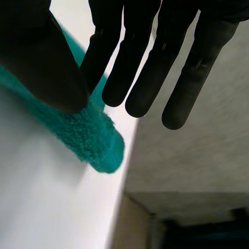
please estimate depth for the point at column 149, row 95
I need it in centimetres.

13.1 centimetres

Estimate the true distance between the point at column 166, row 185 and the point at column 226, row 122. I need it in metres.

0.544 metres

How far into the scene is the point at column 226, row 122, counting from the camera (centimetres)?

83.1 centimetres

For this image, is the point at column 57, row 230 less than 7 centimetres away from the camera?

No

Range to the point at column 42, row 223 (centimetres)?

15.6 centimetres

